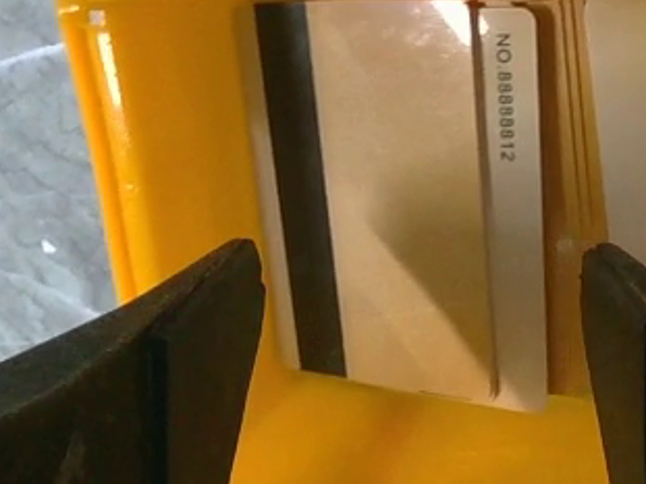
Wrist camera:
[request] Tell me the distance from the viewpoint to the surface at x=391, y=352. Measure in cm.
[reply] 18.5
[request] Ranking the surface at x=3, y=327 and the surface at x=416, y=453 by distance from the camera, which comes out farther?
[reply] surface at x=3, y=327
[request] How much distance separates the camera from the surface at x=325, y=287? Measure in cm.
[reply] 18.5
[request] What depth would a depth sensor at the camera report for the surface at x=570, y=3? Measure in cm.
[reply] 14.1
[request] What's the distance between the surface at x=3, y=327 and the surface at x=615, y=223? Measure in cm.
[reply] 17.5
